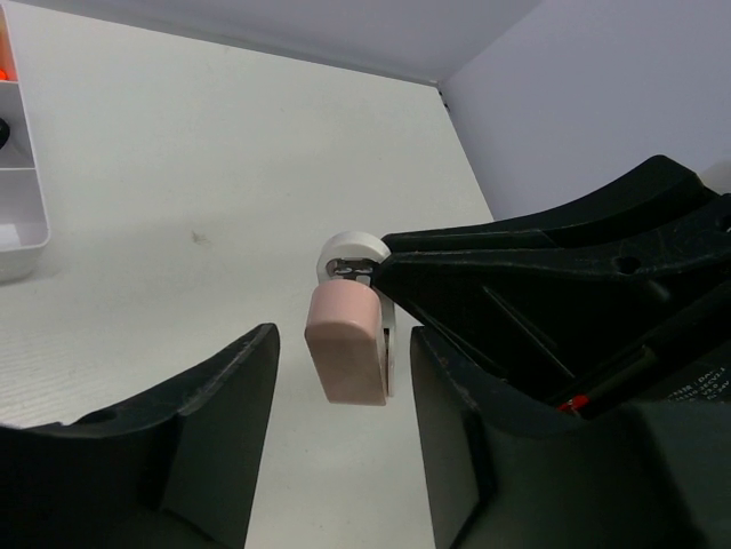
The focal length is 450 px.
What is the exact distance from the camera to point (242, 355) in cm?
11.2

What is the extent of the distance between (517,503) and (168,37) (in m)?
0.611

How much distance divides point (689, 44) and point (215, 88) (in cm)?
71.8

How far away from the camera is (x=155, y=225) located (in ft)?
1.431

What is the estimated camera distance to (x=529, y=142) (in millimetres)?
880

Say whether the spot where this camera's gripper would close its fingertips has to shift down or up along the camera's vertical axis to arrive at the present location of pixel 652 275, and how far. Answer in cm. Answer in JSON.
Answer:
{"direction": "up", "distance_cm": 1.9}

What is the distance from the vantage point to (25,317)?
0.343 metres

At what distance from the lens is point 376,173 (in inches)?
27.24

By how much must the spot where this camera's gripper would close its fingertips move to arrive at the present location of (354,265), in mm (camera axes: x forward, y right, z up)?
(5, 3, 22)

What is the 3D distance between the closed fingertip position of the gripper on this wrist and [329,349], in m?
0.017

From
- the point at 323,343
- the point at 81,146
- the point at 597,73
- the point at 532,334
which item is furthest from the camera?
the point at 597,73

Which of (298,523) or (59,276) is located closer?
(59,276)

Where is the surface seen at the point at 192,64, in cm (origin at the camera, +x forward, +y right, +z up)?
(53.0, -20.1, 25.9)

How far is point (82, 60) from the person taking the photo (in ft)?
1.449

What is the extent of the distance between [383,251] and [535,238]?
0.185 feet

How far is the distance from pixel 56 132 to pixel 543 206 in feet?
2.632

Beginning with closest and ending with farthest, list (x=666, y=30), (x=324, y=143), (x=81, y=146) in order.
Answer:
(x=81, y=146)
(x=324, y=143)
(x=666, y=30)

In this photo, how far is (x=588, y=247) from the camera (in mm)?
150

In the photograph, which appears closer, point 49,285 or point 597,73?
point 49,285

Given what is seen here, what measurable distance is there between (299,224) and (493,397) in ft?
1.614

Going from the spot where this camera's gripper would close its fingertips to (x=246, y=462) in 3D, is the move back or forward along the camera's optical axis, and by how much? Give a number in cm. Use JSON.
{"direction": "back", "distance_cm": 4.2}

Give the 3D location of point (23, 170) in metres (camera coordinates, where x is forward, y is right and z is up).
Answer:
(0.296, -0.226, 0.074)

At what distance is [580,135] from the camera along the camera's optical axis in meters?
0.816

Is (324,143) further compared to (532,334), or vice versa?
(324,143)

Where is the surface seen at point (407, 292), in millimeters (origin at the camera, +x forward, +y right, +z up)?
(151, 16, -4)

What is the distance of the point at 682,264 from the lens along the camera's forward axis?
5.28 inches

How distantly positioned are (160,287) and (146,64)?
0.850ft
